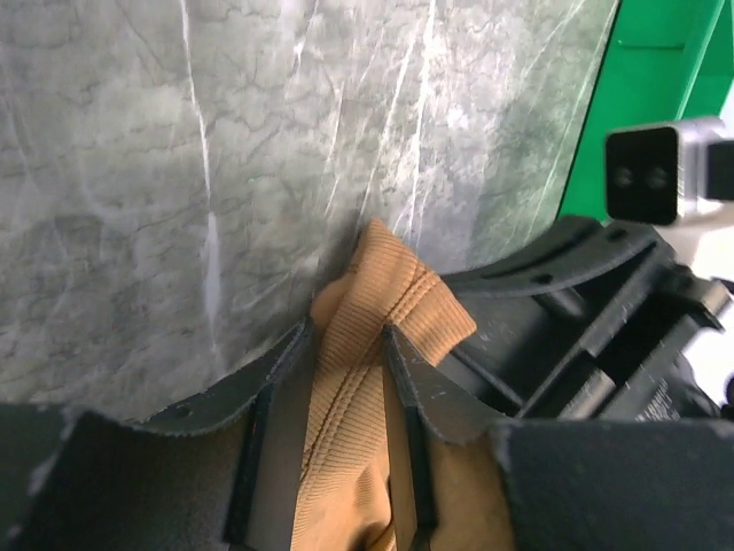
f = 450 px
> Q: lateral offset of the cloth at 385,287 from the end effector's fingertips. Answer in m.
Should be 0.013 m right.
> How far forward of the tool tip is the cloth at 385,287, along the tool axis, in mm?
The cloth at 385,287 is 12 mm ahead.
